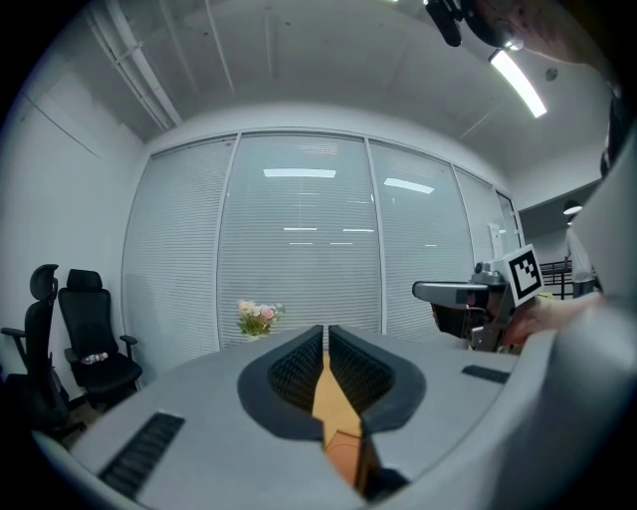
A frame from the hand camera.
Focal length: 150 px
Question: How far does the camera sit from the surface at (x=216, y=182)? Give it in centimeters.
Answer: 93 centimeters

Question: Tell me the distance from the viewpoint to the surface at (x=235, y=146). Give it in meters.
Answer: 0.98 meters

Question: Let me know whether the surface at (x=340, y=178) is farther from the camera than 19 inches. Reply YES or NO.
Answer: YES

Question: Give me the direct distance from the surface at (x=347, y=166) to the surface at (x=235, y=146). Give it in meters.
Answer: 0.93 meters

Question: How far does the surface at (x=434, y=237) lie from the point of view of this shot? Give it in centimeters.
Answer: 107 centimeters

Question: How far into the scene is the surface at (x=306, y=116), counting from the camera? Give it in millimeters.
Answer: 1104 millimeters

